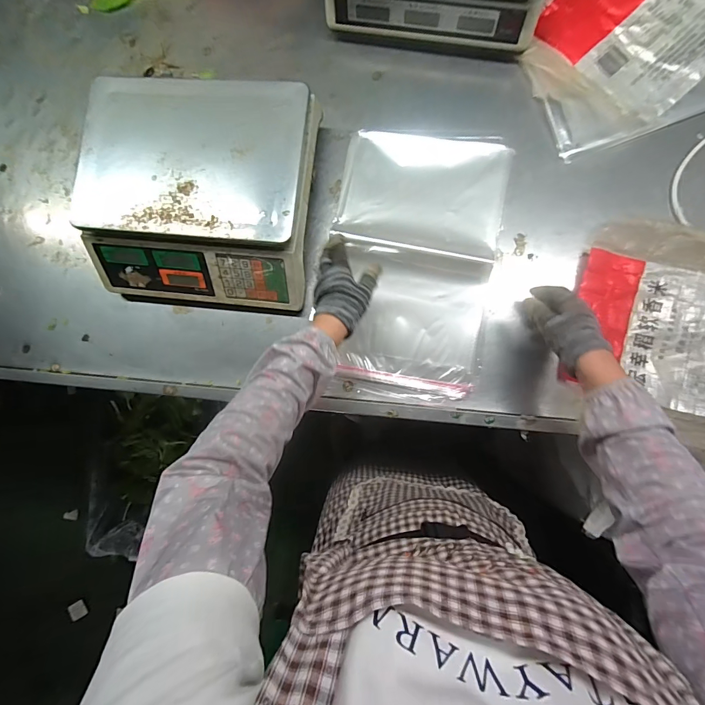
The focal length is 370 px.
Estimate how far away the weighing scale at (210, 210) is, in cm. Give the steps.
Edge pixels: (70, 196), (309, 196)
Actual span ≈ 36.3 cm
Apparent span = 309 - 70 = 239 px
Depth = focal length × actual span / apparent span = 370 × 36.3 / 239 = 56.2 cm
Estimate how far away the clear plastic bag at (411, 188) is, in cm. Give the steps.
Edge pixels: (342, 177), (503, 204)
Actual span ≈ 25.4 cm
Apparent span = √((503 - 342)² + (204 - 177)²) = 163 px
Depth = focal length × actual span / apparent span = 370 × 25.4 / 163 = 57.7 cm
